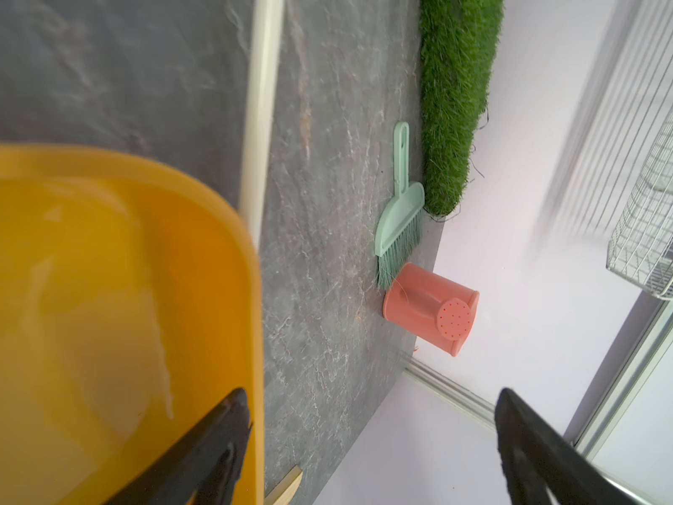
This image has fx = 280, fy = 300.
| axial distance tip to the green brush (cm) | 28 |
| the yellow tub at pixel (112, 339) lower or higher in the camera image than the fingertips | higher |
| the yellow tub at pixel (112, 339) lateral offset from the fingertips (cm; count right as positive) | -12 |
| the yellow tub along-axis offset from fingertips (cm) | 4 |
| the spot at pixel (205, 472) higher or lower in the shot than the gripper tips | lower |
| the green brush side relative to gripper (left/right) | right |
